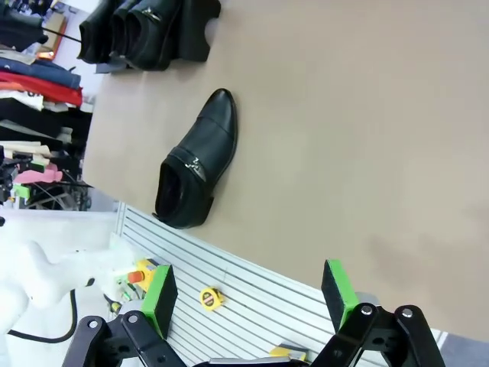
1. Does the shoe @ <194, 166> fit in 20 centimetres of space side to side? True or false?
True.
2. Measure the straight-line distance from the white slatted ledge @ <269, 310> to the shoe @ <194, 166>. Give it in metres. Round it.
About 0.38 metres.
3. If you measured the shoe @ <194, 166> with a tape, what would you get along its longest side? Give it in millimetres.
About 270 millimetres.
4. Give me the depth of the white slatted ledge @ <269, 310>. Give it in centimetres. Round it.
About 60 centimetres.
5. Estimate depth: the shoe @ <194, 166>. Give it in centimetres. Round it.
About 47 centimetres.
